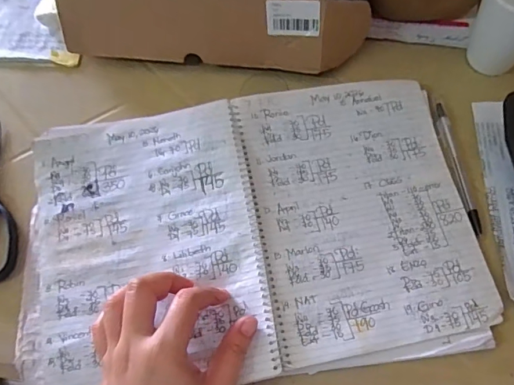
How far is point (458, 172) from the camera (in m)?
0.410
